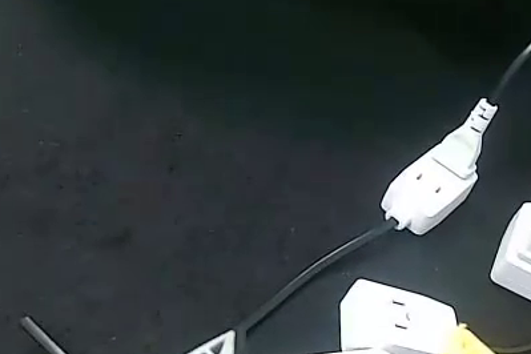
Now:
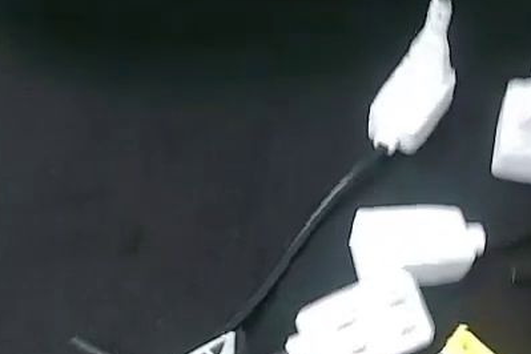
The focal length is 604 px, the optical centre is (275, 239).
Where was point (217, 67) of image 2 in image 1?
[248, 98]
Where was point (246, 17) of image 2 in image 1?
[288, 62]
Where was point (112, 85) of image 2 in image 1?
[139, 83]
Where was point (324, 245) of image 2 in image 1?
[311, 302]
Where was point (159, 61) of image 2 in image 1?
[192, 75]
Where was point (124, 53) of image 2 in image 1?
[160, 57]
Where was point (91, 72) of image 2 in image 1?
[121, 63]
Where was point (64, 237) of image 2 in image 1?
[46, 215]
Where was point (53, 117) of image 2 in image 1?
[71, 94]
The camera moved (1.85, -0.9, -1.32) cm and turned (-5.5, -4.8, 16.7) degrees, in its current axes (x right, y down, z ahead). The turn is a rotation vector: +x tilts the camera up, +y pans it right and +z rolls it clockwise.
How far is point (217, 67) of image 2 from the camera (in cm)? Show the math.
In image 1: (248, 98)
Lens distortion: small
With the camera's turn undone = (248, 98) rotated by (5.5, 4.8, -16.7) degrees = (249, 43)
Shift in x = 249 - 217 = 32 px
Pixels from centre = 249 - 275 = -26 px
Depth = (focal length · move right - pixels from centre · move ahead) / shift = (604 · 1.85 - (-26) · (-1.32)) / 32 = (1117.4 - 34.32) / 32 = 1083.08 / 32 = 33.8 cm
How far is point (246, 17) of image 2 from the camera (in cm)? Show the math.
In image 1: (288, 62)
Lens distortion: small
With the camera's turn undone = (288, 62) rotated by (5.5, 4.8, -16.7) degrees = (277, -6)
Shift in x = 277 - 246 = 31 px
Pixels from centre = 277 - 275 = 2 px
Depth = (focal length · move right - pixels from centre · move ahead) / shift = (604 · 1.85 - 2 · (-1.32)) / 31 = (1117.4 - (-2.64)) / 31 = 1120.04 / 31 = 36.1 cm
